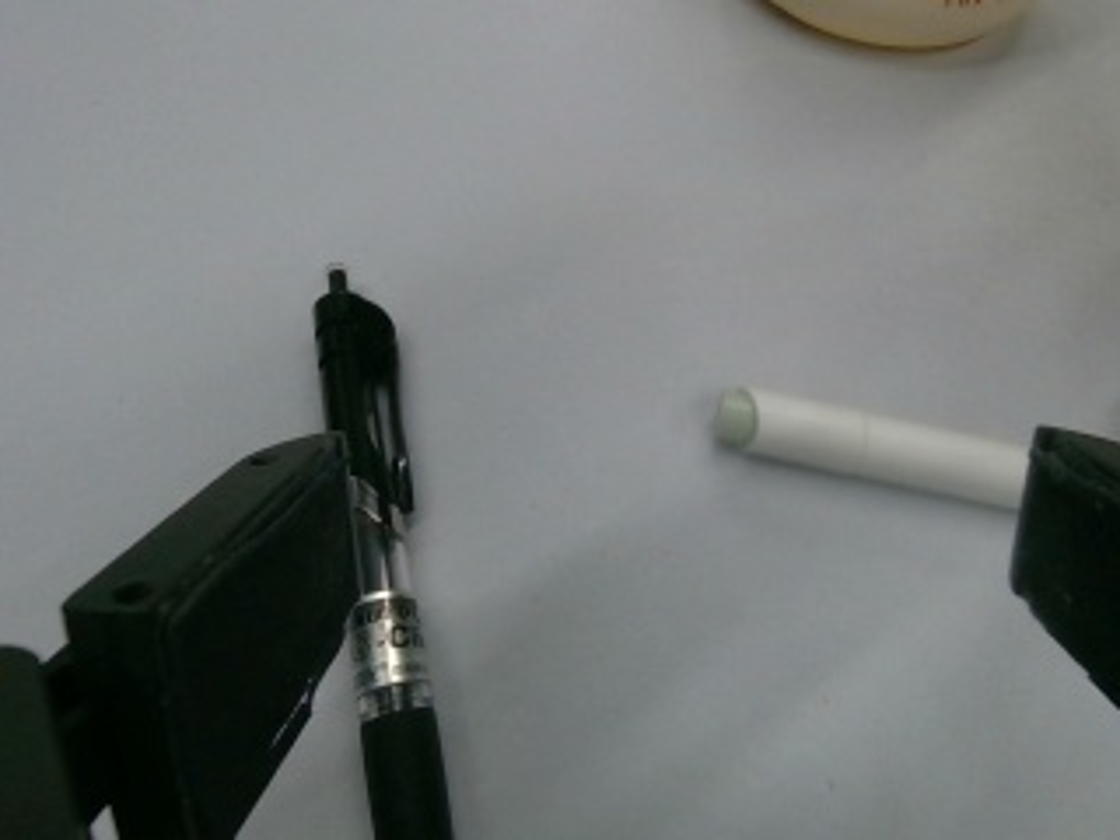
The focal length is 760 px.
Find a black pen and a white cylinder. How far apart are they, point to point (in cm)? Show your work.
Black pen: pixel (407, 799), depth ≈ 11.4 cm
White cylinder: pixel (848, 442), depth ≈ 15.2 cm
Offset across the image ≈ 9.5 cm
Depth offset = 15.2 - 11.4 = 3.8 cm
Distance = √(offset across the image² + depth offset²) = √(9.5² + 3.8²) = 10.2 cm
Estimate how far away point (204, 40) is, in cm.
21.4
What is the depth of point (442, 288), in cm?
17.3
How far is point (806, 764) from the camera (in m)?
0.127
